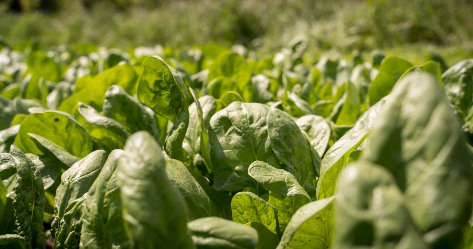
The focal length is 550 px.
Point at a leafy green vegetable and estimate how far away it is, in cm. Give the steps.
Pixel: (54, 133)
Edges: (20, 128), (91, 140)
Size in the image = √((91 - 20)² + (140 - 128)²) = 72 px
True size ≈ 7.0 cm
Distance from the camera = focal length × true size / size in the image = 550 × 7.0 / 72 = 53.5 cm
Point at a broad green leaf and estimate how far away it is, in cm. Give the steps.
Pixel: (344, 151)
Edges: (316, 198), (383, 98)
Size in the image = √((383 - 316)² + (198 - 98)²) = 120 px
True size ≈ 9.4 cm
Distance from the camera = focal length × true size / size in the image = 550 × 9.4 / 120 = 43.1 cm
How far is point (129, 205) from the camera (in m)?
0.323
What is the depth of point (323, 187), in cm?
43.8
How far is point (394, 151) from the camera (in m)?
0.324
